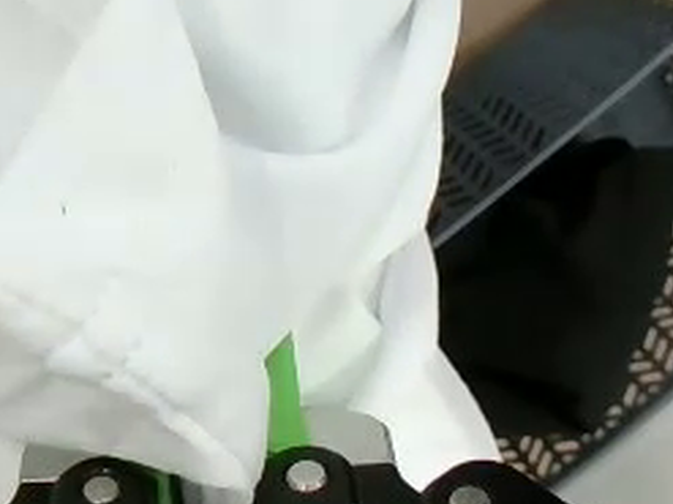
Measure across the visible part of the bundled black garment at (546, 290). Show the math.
Real span ≈ 15.8 cm
Endpoints: (508, 433), (586, 144)
Span in pixels = √((586 − 508)² + (433 − 144)²) = 299 px
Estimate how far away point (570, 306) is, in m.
0.47
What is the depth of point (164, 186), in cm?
9.5
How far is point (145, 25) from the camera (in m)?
0.09
